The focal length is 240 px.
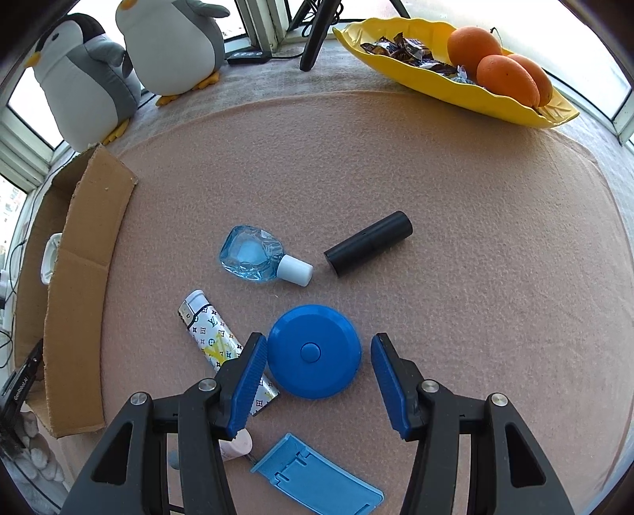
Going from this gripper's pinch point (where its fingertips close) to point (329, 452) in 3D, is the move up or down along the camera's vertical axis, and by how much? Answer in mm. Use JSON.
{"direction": "down", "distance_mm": 66}

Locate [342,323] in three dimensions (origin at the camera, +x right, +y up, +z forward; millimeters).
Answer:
(12, -24, 119)

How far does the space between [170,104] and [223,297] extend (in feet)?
0.991

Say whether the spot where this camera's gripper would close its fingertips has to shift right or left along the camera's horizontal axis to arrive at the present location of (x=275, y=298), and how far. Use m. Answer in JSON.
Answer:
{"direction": "left", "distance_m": 0.026}

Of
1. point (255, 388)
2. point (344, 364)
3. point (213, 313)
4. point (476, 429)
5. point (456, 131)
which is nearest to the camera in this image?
point (476, 429)

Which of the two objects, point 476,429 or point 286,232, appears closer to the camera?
point 476,429

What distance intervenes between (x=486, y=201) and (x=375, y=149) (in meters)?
0.093

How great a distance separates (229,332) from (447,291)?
0.132 metres

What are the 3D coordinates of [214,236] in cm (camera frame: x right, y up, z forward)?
(-7.2, 2.7, 15.9)

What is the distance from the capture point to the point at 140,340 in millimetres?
145

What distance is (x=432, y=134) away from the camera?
164 millimetres

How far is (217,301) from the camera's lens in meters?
0.146

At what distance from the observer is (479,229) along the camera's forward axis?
0.456 feet

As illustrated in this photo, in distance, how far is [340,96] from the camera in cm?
18.5

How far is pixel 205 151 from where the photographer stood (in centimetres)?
18.5

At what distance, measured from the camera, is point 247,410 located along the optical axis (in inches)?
3.12

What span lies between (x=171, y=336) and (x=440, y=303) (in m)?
0.175

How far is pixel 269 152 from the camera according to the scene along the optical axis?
0.570ft

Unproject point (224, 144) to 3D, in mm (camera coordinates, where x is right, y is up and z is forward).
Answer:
(-83, 116, 184)

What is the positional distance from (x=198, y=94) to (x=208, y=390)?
338mm

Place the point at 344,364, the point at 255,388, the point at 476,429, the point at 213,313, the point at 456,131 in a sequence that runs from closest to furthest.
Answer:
the point at 476,429
the point at 255,388
the point at 344,364
the point at 213,313
the point at 456,131

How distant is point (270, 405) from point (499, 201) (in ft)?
0.694

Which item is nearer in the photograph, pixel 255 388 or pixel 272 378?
pixel 255 388

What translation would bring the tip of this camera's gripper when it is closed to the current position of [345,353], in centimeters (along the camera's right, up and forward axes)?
(1.2, -0.2, -1.4)

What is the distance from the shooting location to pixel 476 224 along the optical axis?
0.461 ft

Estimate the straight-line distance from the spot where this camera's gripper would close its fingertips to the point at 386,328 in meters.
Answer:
0.038
